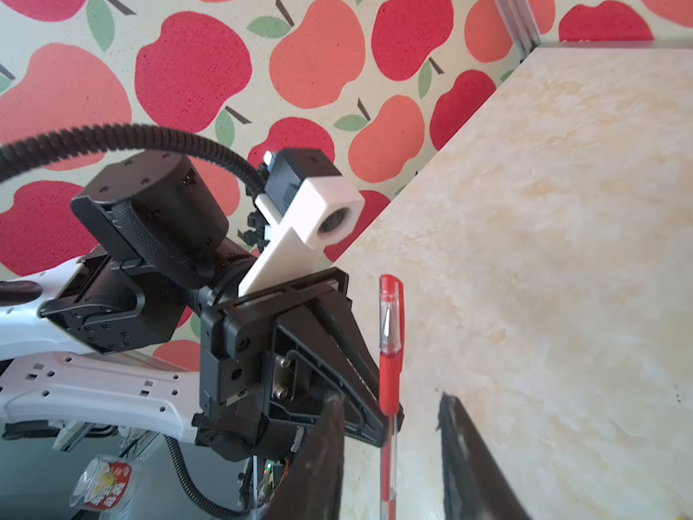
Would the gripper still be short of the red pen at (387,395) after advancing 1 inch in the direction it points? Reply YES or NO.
YES.

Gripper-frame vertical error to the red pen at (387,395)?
Down 2.3 inches.

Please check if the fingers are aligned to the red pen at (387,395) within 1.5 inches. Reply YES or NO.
NO.

